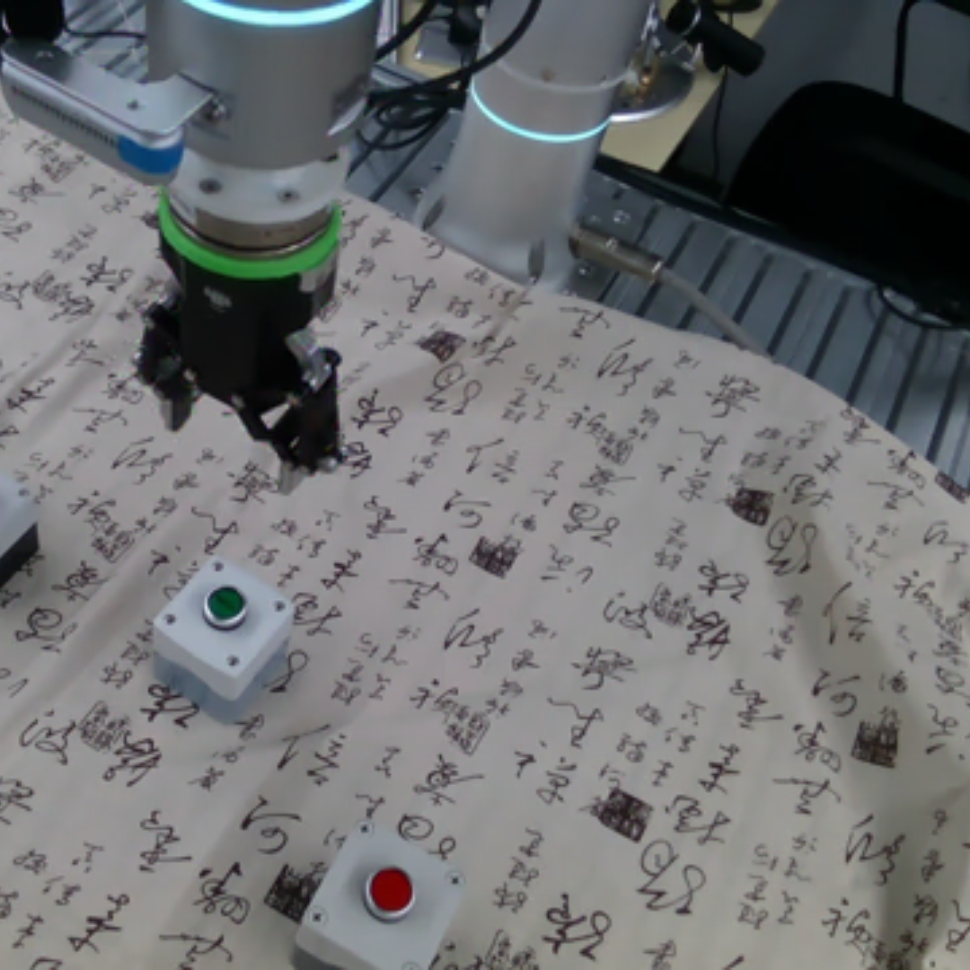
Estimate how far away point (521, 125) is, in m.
1.015
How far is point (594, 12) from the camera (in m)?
0.929
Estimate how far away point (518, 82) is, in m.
0.989
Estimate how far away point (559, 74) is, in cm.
97.0
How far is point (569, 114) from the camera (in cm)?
100.1
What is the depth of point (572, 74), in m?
0.969
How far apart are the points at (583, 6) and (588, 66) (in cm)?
5.1
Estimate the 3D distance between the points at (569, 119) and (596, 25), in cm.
8.6
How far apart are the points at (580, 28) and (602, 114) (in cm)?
9.6
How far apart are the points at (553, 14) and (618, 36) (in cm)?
5.6
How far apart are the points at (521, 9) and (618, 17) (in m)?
0.075
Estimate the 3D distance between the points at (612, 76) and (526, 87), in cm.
7.0
